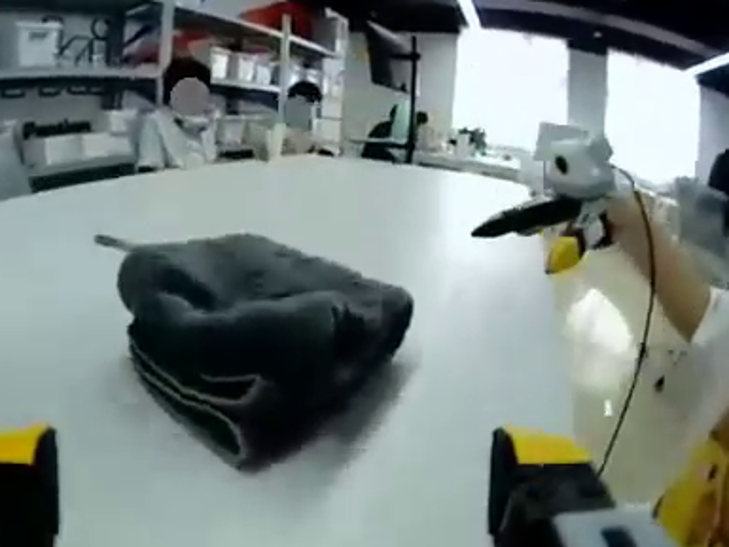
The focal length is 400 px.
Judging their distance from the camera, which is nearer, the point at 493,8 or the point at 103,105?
the point at 103,105

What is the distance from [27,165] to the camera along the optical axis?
1682 mm

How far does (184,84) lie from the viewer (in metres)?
1.609

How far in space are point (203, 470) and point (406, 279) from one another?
1.189 ft

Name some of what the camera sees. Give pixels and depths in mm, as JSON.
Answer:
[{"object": "dark grey towel", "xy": [260, 337], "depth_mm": 211}]

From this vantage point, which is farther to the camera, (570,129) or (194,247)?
(570,129)

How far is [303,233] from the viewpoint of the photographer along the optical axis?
2.142 feet

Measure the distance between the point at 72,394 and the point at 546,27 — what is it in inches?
261.75

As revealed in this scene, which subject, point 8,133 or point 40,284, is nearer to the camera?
point 40,284

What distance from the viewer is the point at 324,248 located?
58.9 cm

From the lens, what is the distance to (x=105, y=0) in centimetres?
175.5

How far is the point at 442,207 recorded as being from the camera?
99.6 cm

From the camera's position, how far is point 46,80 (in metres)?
1.797

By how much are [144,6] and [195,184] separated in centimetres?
225.0

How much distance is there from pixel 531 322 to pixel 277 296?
29.6 cm

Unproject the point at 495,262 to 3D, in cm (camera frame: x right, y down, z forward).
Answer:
(20.8, -1.6, 61.1)

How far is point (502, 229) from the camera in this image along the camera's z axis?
491 mm

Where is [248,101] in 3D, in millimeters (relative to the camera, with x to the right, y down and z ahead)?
(-1222, -1897, 3964)
